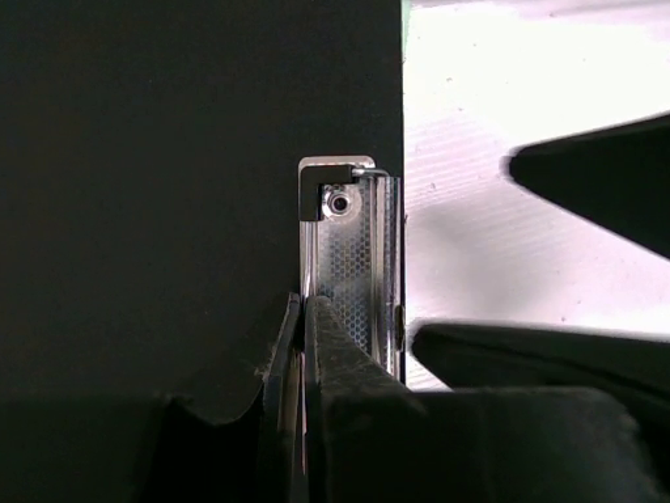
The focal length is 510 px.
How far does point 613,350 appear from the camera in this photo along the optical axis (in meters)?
0.096

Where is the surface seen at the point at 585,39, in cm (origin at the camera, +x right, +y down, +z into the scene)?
(12.8, -10.8, 26.1)

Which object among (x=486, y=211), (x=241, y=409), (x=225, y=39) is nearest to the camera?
(x=241, y=409)

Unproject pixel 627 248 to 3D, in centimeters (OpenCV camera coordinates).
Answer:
(15.9, -0.2, 28.0)

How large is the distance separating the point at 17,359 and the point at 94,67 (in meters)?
0.088

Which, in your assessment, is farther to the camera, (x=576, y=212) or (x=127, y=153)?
(x=576, y=212)

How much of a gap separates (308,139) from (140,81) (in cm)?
5.0

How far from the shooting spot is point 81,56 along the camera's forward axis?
0.140 metres

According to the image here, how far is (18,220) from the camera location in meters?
0.143

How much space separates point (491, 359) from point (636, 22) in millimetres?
242

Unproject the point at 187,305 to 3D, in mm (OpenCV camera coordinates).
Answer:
(-44, 16, 150)

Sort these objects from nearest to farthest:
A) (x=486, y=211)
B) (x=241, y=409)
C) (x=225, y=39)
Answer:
(x=241, y=409)
(x=225, y=39)
(x=486, y=211)

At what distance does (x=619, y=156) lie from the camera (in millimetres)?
165

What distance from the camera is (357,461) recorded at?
0.032 meters

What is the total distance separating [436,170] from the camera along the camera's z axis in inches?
9.77

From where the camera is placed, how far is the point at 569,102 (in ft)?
0.861

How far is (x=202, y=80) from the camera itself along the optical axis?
0.470ft

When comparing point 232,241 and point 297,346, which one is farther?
point 232,241

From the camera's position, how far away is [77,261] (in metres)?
0.146

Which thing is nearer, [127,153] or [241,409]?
[241,409]

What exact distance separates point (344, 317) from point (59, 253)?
0.085 metres

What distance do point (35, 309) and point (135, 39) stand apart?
0.083 meters

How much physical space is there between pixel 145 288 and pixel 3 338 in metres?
0.044
